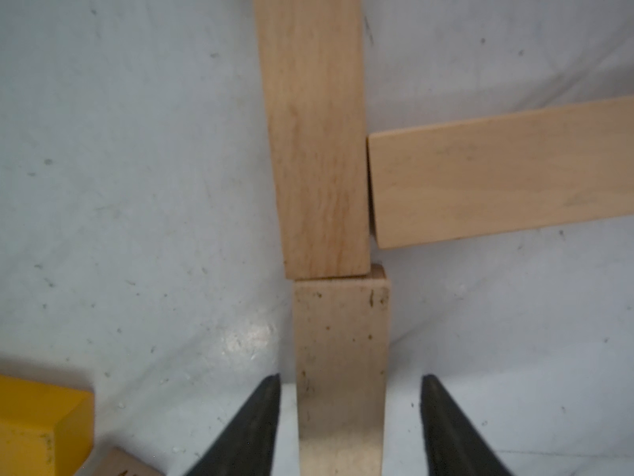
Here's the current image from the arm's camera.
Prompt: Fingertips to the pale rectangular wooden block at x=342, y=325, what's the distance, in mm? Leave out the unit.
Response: 30

